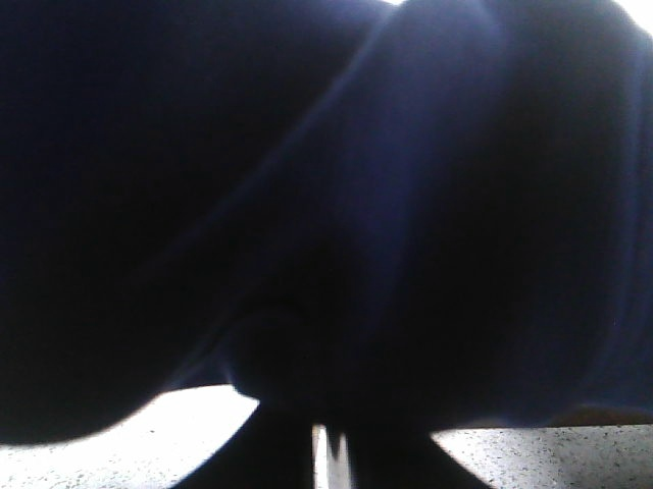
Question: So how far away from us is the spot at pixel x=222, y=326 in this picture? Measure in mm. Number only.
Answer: 82

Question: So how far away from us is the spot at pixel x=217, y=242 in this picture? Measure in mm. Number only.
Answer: 81

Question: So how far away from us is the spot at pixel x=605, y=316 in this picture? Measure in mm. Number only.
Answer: 101

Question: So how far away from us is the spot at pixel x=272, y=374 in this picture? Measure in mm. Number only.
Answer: 83

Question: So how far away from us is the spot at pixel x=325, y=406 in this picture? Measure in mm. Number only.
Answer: 81

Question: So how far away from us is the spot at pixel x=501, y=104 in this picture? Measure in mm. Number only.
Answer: 93

